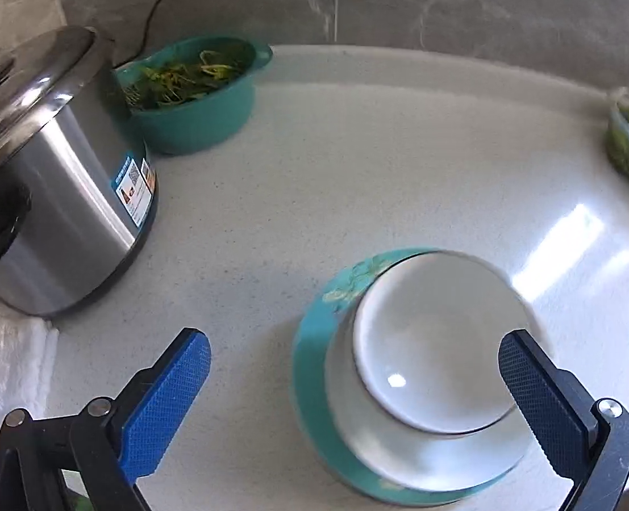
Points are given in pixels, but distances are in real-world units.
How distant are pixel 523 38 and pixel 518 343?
44.9 cm

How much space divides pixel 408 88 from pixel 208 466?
0.400 metres

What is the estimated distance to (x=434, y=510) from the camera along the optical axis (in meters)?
0.145

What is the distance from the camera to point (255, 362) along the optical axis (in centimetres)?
20.0

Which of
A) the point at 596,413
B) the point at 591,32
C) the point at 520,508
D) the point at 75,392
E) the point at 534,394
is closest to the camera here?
the point at 596,413

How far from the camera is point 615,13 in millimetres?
260

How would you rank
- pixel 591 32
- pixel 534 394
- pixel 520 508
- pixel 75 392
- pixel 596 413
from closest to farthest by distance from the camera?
pixel 596 413 < pixel 534 394 < pixel 520 508 < pixel 75 392 < pixel 591 32

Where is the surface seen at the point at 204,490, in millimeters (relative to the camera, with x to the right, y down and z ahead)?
(-65, 131, 157)

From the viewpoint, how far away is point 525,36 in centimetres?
33.2

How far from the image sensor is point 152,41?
14.82 inches

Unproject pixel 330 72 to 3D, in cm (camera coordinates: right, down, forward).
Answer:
(1.4, -20.9, 36.3)

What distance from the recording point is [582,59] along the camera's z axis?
33.1cm

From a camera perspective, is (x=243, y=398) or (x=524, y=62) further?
(x=524, y=62)

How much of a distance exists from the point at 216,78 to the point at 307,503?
0.388 metres

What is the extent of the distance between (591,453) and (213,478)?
7.10 inches

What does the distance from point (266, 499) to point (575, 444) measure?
0.524ft

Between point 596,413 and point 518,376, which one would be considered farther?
point 518,376

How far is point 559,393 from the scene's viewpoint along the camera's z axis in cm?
6.5

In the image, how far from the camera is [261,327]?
21.2cm

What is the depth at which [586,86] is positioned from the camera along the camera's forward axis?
0.359 metres

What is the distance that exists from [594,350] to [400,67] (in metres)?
0.346

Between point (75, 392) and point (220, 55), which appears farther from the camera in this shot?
point (220, 55)

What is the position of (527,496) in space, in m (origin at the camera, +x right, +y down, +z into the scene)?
(0.115, 0.142, 0.137)
